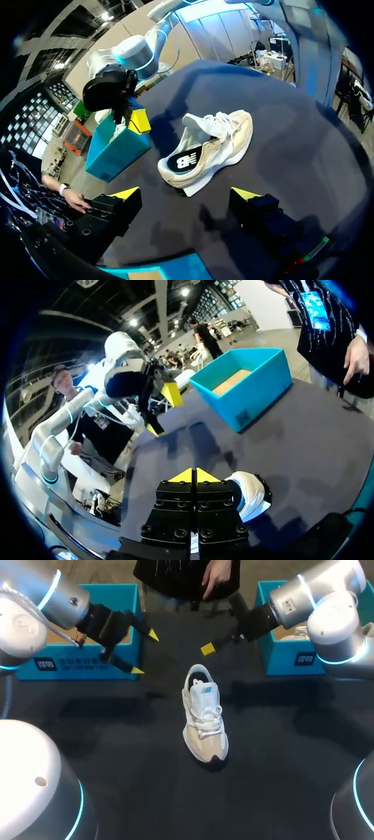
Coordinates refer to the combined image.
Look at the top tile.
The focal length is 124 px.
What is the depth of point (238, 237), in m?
0.195
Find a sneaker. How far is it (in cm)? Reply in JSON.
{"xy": [207, 149], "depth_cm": 24.2}
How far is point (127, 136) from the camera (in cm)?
41.2
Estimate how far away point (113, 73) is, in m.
0.211
